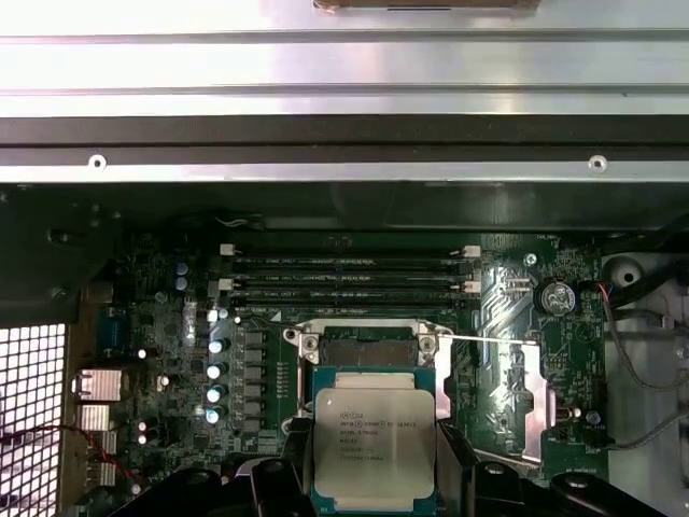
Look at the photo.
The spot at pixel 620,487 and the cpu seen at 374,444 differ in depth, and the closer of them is the cpu seen at 374,444.
